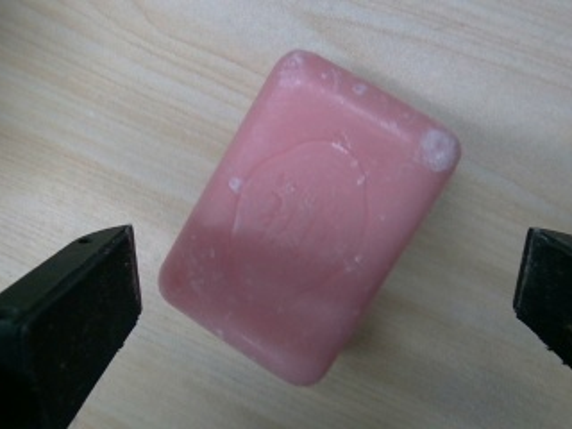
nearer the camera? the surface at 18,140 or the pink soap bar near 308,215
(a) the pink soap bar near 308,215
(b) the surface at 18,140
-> (a) the pink soap bar near 308,215
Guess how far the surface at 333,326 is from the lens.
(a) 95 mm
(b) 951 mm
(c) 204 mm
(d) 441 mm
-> (a) 95 mm
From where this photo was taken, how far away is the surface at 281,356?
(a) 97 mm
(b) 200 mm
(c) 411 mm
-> (a) 97 mm
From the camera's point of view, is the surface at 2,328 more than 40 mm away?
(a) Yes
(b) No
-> (a) Yes
